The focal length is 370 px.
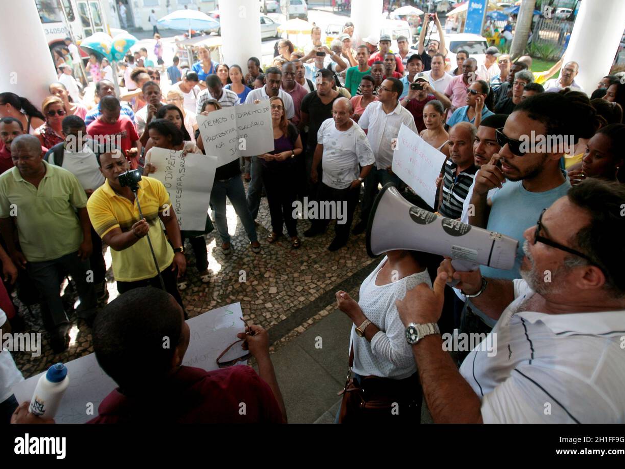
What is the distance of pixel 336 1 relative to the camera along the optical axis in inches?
1396

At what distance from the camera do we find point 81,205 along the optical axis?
11.3ft

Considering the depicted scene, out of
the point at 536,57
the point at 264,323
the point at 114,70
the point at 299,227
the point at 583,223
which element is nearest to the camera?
the point at 583,223

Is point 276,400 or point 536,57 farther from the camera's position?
point 536,57

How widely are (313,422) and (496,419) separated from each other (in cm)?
199

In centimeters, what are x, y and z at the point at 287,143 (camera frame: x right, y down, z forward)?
(-32, -118, 489)

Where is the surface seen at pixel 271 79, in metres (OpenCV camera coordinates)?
(-0.60, -2.30, 5.57)

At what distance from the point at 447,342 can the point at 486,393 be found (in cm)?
61

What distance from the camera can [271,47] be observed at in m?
20.5

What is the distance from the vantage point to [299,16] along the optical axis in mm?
26072

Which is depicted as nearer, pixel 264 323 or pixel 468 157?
pixel 468 157

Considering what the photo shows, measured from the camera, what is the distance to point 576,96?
2094 mm

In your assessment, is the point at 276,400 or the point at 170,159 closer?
the point at 276,400

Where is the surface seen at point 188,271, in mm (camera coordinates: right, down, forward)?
(-1525, 455, 4635)

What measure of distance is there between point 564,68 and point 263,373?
8.28m

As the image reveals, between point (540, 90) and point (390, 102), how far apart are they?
193cm

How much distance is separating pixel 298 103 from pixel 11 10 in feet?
13.0

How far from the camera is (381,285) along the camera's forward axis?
2042 mm

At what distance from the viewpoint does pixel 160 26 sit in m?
14.3

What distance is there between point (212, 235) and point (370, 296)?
3.79 m

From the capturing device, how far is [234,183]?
15.2 ft

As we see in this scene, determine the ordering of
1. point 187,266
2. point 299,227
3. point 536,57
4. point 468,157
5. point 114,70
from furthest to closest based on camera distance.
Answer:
point 536,57
point 114,70
point 299,227
point 187,266
point 468,157

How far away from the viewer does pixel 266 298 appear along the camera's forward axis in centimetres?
418
